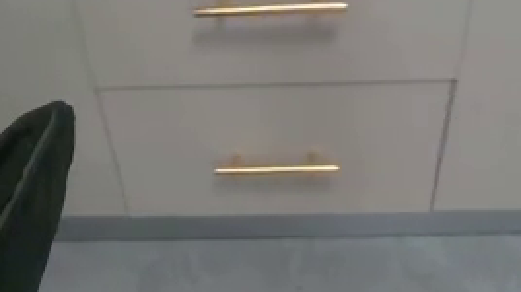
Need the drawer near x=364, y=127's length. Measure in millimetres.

approximately 408 millimetres

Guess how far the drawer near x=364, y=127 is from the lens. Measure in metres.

approximately 0.778 metres

